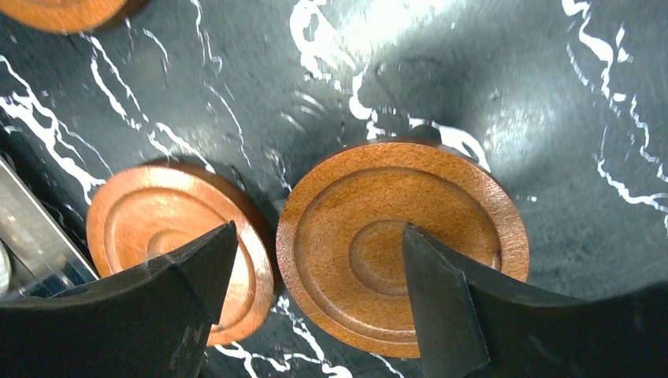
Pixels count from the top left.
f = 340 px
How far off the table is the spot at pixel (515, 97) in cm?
~0.0 cm
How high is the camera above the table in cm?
~14.2 cm
